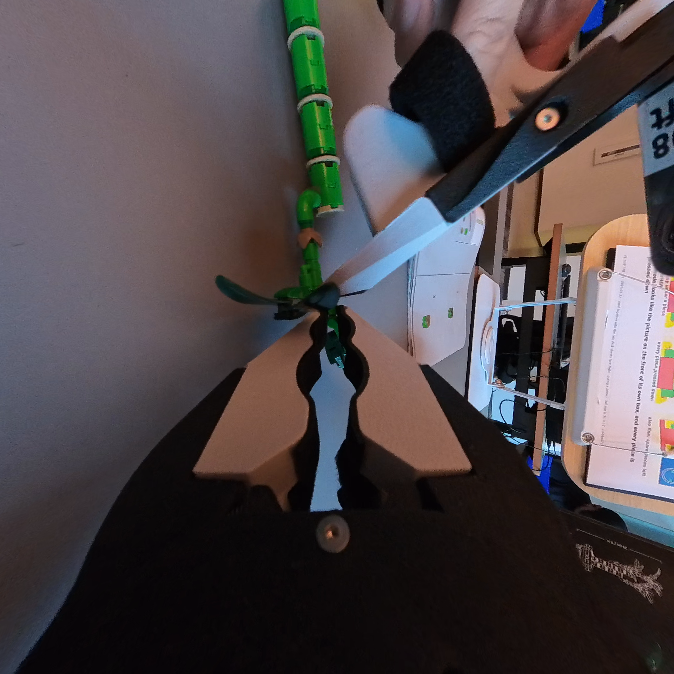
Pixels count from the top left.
Taking the surface at <307, 560> as the reference, the surface at <442, 261> is farther away by 25.0 cm.
In this photo, of the surface at <322, 472> and the surface at <596, 388>, the one closer to the camera is the surface at <322, 472>.
From the viewpoint of this photo, the surface at <197, 277> is 11.4 cm away.
The surface at <310, 301> appears at a camera distance of 11.8 cm.
Measured point to point, the surface at <307, 560> and the surface at <322, 472> are 14.6 cm apart.
